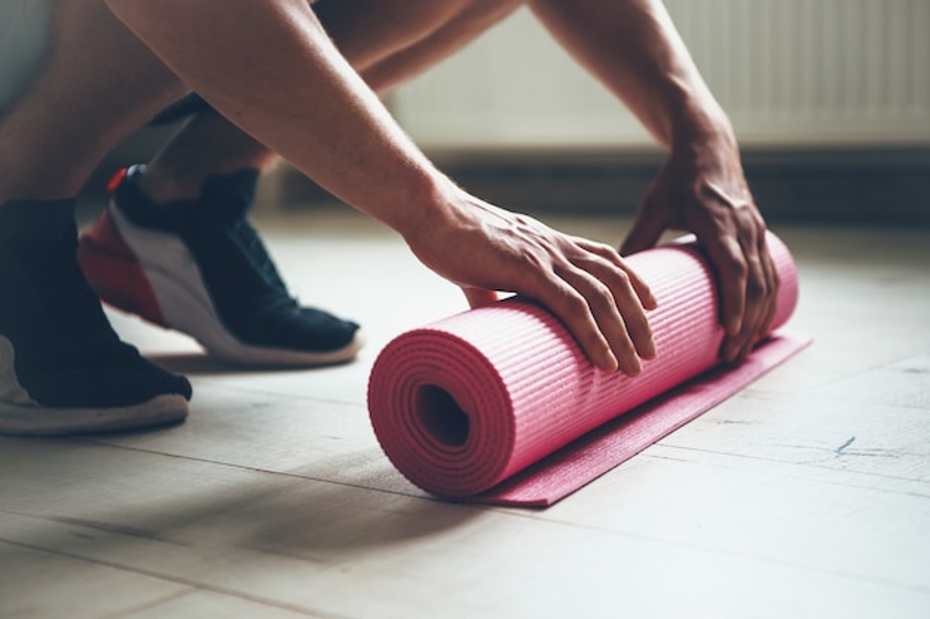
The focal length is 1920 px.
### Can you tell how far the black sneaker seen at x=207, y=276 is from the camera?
2.30 m

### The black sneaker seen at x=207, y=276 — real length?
0.34 m

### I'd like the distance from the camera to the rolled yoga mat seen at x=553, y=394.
1.80 m

